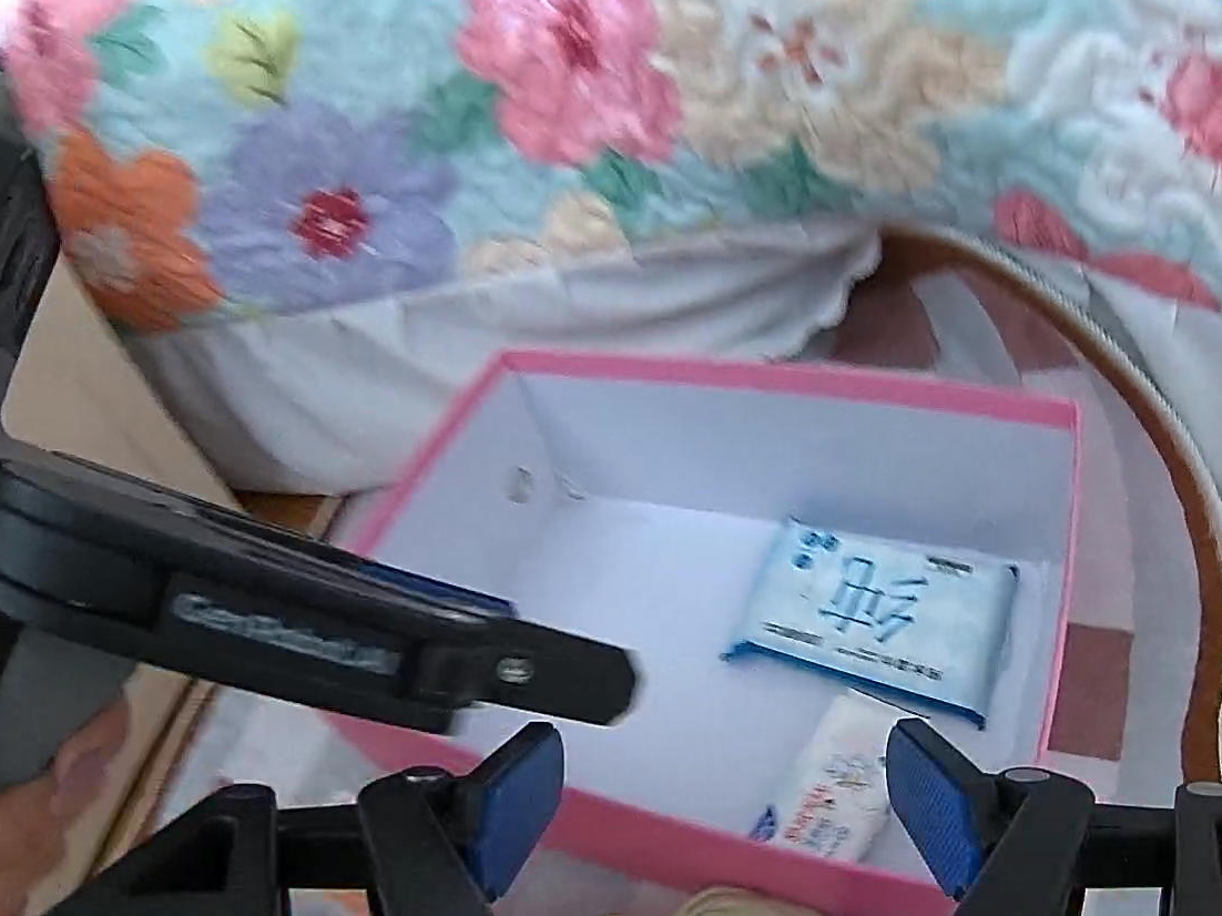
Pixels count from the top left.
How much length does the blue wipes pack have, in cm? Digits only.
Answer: 12.1
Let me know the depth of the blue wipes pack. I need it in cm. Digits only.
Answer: 36.9
